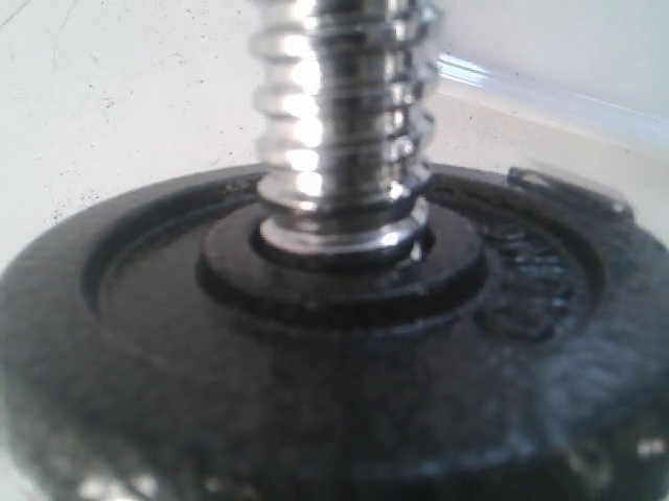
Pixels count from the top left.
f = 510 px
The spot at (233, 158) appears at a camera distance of 21.5 cm.
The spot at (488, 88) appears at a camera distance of 22.4 cm.
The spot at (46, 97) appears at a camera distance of 21.4 cm.
